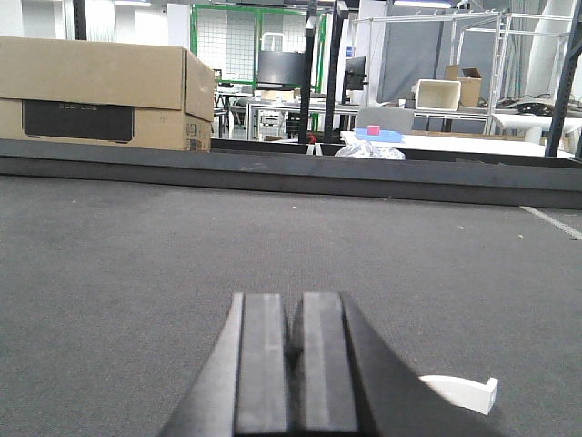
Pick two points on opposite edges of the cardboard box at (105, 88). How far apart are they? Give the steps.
True span ≈ 21.4 cm
Opposite edges: (102, 143), (109, 43)
Apparent span = √((109 - 102)² + (143 - 43)²) = 100 px
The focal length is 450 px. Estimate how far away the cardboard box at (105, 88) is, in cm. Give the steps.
Depth = focal length × true span / apparent span = 450 × 21.4 / 100 = 96.3 cm
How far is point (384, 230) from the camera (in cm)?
75.0
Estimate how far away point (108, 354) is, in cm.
39.1
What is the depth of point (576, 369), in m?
0.407
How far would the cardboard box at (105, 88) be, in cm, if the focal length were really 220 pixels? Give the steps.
Depth = focal length × true span / apparent span = 220 × 21.4 / 100 = 47.1 cm
